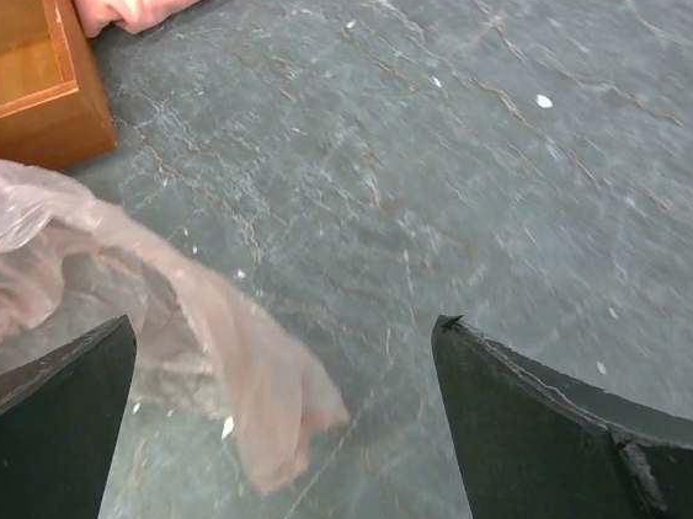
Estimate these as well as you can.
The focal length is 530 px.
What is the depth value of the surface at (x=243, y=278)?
24.8cm or so.
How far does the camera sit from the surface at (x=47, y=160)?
Somewhere near 25.5cm.
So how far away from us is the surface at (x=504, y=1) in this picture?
Looks like 30.7cm.
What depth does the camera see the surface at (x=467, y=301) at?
The camera is 25.0cm from the surface at (x=467, y=301).
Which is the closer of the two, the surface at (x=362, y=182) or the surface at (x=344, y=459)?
It's the surface at (x=344, y=459).
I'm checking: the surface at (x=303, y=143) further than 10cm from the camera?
Yes.
